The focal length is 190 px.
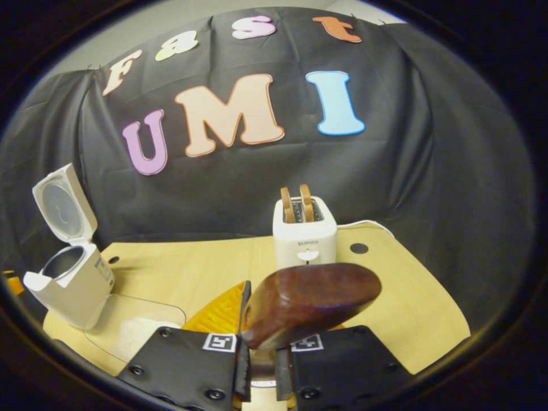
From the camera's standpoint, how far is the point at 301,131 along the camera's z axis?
579mm

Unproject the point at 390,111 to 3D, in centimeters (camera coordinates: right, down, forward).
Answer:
(43.9, -39.8, 49.2)

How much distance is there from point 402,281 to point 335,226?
24.1 cm

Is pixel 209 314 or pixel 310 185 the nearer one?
pixel 209 314

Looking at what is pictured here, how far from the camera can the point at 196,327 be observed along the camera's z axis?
0.07 m

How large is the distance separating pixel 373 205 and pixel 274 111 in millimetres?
521

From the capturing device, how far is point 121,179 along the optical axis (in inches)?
25.37

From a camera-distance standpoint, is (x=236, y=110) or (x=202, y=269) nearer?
(x=202, y=269)

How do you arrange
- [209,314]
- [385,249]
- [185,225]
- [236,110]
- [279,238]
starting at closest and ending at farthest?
[209,314], [279,238], [385,249], [236,110], [185,225]

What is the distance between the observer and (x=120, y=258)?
1.685ft

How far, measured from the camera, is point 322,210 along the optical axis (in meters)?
0.39

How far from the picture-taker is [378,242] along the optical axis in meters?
0.47

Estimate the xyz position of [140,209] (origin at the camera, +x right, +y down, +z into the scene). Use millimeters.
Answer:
(-626, 18, 692)

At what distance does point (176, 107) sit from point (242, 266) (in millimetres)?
693

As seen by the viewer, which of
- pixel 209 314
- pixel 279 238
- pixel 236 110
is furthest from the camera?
pixel 236 110

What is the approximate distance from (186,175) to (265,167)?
310 millimetres

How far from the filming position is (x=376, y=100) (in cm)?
49.4

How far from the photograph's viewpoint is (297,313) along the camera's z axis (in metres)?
0.04

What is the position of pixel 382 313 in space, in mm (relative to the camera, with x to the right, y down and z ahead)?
(214, 232, 246)

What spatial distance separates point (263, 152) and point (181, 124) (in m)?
0.35

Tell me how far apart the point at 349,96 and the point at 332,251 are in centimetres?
60.2

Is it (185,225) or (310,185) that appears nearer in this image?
(310,185)

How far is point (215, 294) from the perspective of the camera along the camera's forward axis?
1.199 feet
